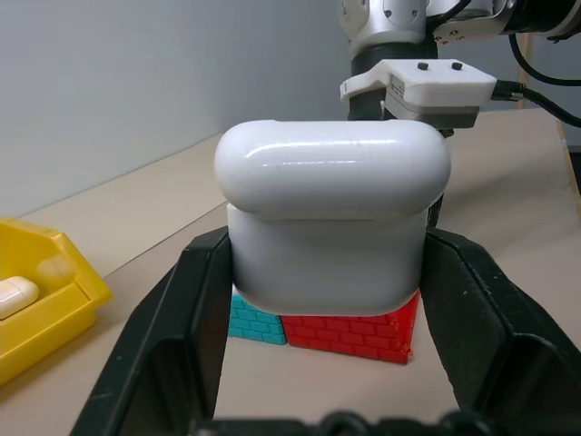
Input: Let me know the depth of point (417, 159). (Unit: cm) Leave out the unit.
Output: 7.2
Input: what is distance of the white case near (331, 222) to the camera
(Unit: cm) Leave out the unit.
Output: 8.4
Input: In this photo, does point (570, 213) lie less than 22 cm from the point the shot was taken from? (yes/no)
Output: No.
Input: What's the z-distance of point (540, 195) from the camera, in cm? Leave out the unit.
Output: 32.4
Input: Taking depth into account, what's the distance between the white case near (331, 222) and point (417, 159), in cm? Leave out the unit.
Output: 2.4
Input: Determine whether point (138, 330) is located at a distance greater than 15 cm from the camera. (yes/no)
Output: No.
